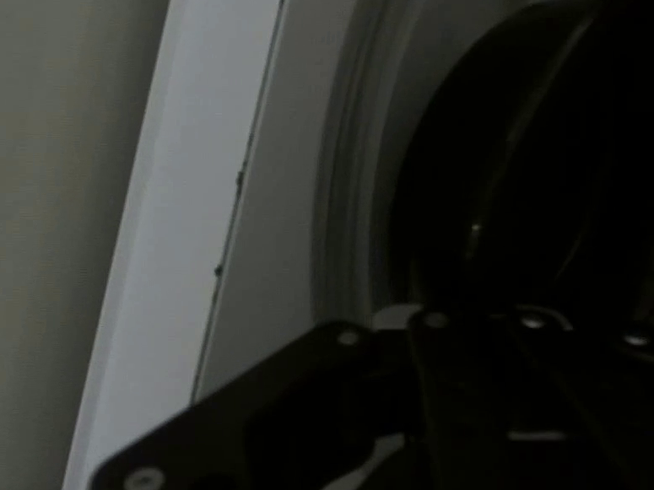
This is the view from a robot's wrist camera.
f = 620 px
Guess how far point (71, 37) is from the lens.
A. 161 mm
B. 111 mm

A. 161 mm

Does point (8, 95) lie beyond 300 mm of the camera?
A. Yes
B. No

B. No

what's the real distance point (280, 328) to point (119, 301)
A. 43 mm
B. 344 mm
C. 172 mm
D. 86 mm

A. 43 mm

